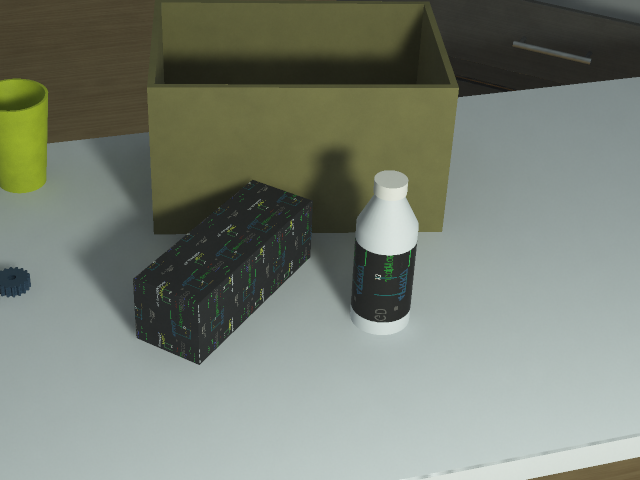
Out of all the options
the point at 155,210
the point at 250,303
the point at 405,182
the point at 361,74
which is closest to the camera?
the point at 405,182

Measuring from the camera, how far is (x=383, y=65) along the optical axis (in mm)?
1390

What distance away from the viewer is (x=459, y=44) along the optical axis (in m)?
2.19

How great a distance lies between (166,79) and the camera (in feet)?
4.53

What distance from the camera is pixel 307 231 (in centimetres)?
121.7

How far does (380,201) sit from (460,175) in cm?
32.0

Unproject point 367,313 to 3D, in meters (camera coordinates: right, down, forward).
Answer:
(0.044, 0.068, 1.138)

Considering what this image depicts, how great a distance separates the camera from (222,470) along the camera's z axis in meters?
1.00

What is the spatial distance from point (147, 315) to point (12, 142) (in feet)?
0.95

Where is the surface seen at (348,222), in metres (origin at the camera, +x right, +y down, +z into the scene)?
(0.030, -0.018, 1.276)

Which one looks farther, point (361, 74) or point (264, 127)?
point (361, 74)

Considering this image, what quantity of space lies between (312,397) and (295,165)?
0.26m

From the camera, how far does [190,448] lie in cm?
101.8

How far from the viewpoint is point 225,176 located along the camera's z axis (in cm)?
123.3

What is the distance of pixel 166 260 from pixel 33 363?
0.15m

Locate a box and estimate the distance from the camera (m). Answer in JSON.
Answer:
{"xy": [222, 271], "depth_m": 1.104}

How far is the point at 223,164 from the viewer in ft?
4.02

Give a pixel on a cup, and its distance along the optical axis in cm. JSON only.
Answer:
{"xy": [23, 135], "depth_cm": 127.4}

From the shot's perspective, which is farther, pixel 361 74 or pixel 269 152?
pixel 361 74
